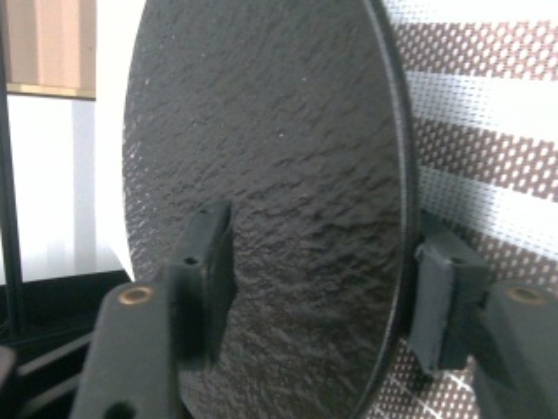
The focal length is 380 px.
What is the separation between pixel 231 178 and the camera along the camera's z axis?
0.162 meters

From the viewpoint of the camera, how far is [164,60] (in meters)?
0.189

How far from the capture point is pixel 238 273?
0.526 feet

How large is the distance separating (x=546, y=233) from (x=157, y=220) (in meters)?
0.182

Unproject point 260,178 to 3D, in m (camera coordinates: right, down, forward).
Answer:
(-0.007, -0.012, 0.143)

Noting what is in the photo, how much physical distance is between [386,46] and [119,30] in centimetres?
29.0

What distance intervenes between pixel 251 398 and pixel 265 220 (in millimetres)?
68

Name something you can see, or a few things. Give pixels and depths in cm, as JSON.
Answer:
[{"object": "black plate", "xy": [267, 201], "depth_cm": 14.1}]

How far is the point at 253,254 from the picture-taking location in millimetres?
151

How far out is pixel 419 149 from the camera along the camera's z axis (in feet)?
0.327

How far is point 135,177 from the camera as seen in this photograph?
0.739ft

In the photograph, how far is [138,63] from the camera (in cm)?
20.5

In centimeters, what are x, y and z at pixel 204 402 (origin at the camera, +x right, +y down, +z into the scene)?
(-3.4, 8.8, 17.1)

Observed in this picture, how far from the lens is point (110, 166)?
35.9 cm

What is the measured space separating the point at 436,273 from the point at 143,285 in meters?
0.055

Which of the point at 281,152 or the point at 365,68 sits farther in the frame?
the point at 281,152

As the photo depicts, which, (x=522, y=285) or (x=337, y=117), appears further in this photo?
(x=337, y=117)
